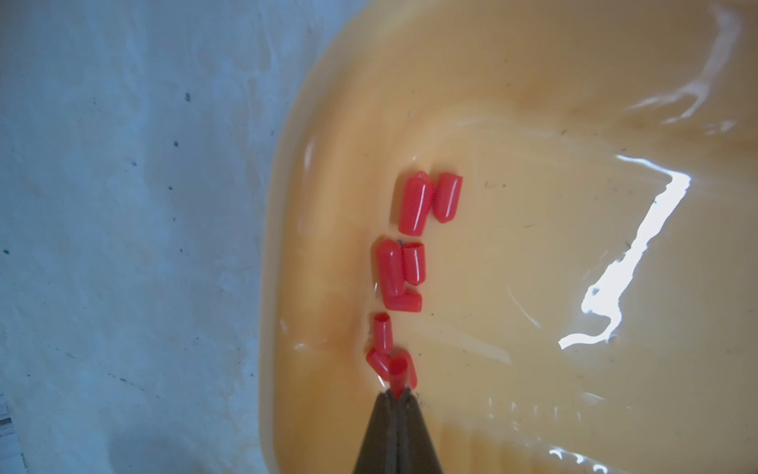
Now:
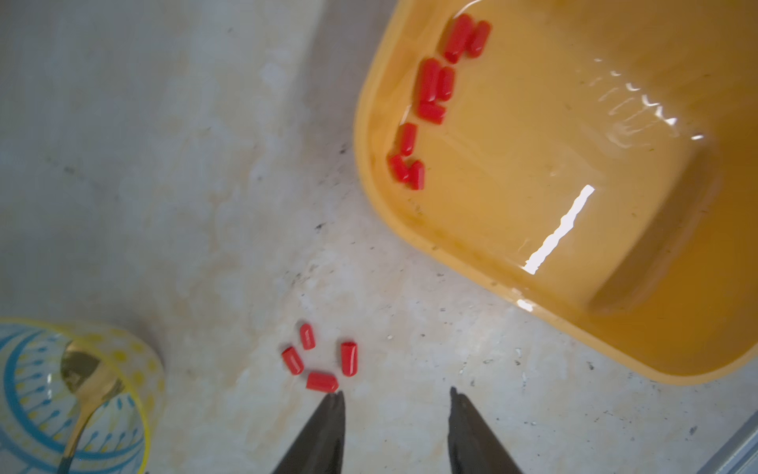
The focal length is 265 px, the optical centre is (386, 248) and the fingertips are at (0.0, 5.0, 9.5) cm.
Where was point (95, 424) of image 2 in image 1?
out of view
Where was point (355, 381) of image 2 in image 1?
out of view
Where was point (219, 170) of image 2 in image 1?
[218, 370]
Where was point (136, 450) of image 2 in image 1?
out of view
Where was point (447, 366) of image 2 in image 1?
out of view
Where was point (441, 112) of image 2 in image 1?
[417, 300]
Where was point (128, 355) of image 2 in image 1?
out of view
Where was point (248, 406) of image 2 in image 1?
out of view
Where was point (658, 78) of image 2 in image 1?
out of view
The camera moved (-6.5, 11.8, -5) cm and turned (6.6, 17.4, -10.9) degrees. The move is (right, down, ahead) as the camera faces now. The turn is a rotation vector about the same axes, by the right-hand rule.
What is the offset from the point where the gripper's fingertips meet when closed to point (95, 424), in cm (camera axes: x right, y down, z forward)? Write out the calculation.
Match in image 1: out of view, so can't triangulate
Depth ≈ 19.1 cm
Right of the camera ≈ -21.2 cm
Down from the camera ≈ 11.9 cm
From the fingertips = (right, down, depth) - fingertips = (-21.2, 11.9, 19.1) - (0.0, 5.0, 9.5) = (-21.2, 6.9, 9.6) cm
Between the fingers? no
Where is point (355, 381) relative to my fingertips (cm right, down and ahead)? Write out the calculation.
Match in image 1: out of view, so can't triangulate
Depth ≈ 20.9 cm
Right of the camera ≈ -2.5 cm
Down from the camera ≈ 9.8 cm
From the fingertips = (right, down, depth) - fingertips = (-2.5, 9.8, 20.9) - (0.0, 5.0, 9.5) = (-2.5, 4.8, 11.4) cm
Between the fingers? no
